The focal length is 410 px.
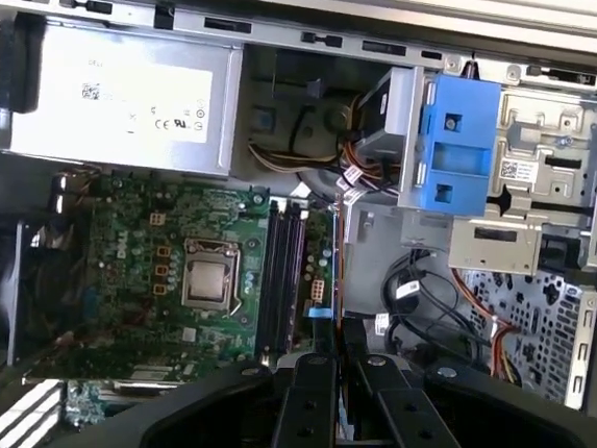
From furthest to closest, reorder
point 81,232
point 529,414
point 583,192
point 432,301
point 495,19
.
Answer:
point 432,301
point 81,232
point 583,192
point 495,19
point 529,414

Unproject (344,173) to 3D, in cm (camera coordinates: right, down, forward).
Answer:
(4.1, -4.5, 36.6)

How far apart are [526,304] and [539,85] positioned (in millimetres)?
176

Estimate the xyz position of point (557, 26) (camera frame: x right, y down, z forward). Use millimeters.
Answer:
(155, -118, 240)

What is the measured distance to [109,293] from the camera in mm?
395

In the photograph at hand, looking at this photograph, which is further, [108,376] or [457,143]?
[108,376]

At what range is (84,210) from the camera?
1.088ft

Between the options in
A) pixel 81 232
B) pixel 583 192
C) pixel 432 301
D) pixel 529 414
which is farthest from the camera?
pixel 432 301

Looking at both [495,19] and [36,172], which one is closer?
[495,19]

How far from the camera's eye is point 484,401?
0.097 m

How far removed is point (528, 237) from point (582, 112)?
0.088 m

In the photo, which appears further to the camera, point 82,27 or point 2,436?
point 2,436

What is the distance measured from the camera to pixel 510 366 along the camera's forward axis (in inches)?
11.49

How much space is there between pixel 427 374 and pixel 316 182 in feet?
1.010

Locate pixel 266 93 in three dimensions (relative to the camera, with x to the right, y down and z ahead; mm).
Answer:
(-31, -127, 399)

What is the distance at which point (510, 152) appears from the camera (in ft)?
0.845

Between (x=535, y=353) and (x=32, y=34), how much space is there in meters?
0.405

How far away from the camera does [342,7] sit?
0.766 feet

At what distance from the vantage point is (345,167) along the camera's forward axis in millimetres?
376

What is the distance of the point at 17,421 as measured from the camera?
32.6 cm

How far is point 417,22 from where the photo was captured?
0.235 m

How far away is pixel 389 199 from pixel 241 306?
0.179m

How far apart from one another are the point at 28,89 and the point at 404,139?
225 mm
